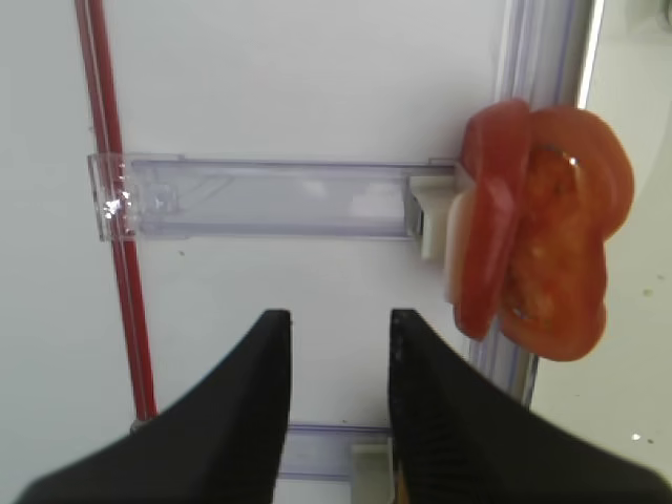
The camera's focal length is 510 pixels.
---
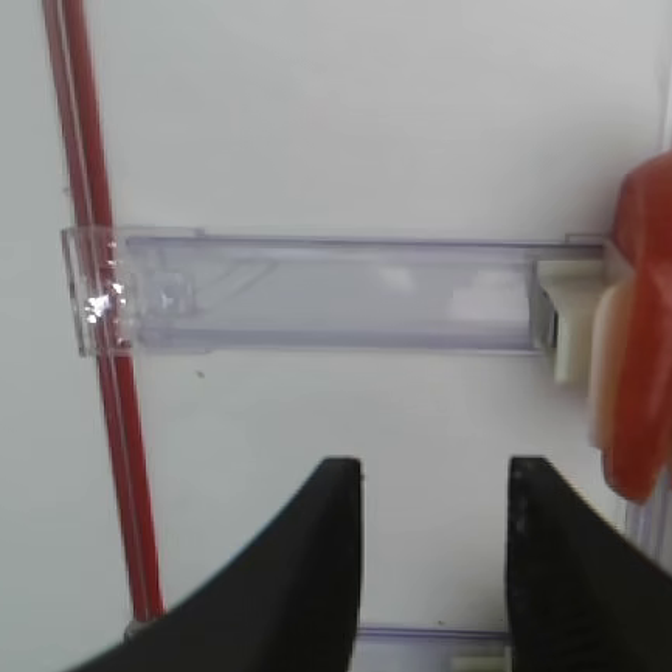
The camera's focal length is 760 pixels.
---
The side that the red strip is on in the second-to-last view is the left.
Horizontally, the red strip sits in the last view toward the left.
